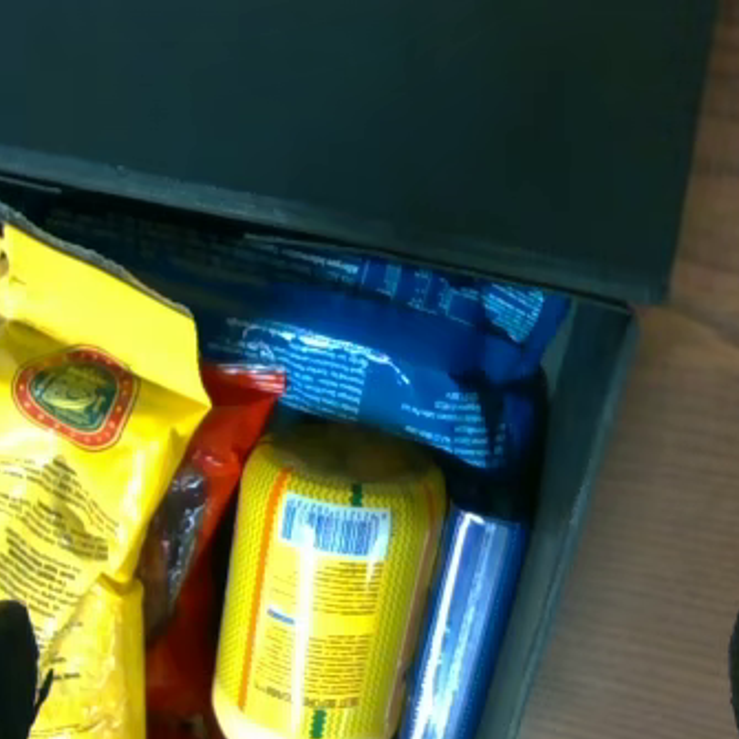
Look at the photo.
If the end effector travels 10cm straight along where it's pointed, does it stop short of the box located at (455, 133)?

no

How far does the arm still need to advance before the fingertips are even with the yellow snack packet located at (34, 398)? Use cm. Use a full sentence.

The gripper's remaining advance to be level with the yellow snack packet is 7.3cm.

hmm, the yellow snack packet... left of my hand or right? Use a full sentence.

The yellow snack packet is positioned to the gripper's left.

